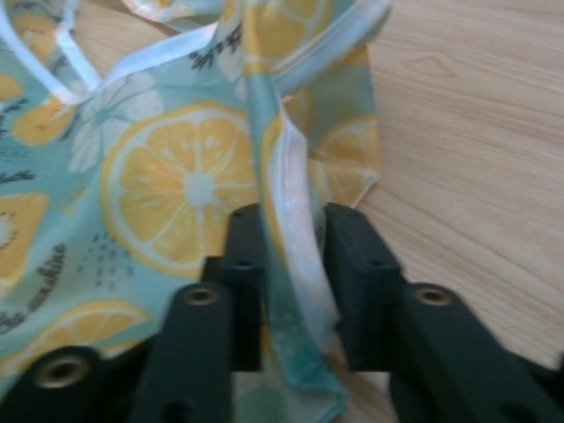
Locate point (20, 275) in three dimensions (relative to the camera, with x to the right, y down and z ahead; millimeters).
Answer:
(-83, 20, 116)

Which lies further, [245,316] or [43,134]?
[43,134]

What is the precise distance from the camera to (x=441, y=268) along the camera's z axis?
0.120 meters

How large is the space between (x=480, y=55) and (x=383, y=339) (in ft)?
0.459

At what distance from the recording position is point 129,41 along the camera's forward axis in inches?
7.56

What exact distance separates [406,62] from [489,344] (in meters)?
0.137

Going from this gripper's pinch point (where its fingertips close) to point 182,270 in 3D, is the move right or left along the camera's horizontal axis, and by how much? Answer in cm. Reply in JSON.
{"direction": "left", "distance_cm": 3.1}

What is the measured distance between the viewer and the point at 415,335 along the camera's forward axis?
6.3cm

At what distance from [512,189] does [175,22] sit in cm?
17.1

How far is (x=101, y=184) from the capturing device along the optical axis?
0.135 metres

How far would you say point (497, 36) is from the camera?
0.168 metres

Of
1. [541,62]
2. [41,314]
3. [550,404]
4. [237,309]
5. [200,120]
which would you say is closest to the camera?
[550,404]

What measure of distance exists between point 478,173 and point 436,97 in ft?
0.123

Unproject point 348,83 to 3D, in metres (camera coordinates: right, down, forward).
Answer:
(0.018, -0.036, 0.108)

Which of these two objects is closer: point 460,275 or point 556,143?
point 460,275

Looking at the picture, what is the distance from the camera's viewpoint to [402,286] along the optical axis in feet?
0.240

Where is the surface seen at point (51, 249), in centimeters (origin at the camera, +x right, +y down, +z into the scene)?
(-7.6, 1.3, 12.2)

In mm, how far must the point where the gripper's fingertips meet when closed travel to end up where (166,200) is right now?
45

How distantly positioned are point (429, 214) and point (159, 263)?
88 millimetres

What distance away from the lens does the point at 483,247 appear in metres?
0.122

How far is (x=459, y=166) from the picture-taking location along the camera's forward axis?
0.137 m

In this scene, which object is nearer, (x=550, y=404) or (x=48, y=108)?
(x=550, y=404)

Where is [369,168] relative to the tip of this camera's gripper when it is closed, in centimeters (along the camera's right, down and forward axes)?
(2.5, -2.0, 0.8)

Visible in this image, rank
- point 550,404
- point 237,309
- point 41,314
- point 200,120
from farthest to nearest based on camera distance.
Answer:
point 200,120 → point 41,314 → point 237,309 → point 550,404

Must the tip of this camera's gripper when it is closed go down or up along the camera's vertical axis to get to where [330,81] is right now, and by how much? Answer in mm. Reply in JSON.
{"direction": "up", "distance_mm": 43}

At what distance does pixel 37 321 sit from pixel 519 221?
148mm

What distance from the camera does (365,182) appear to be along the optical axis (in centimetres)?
11.8
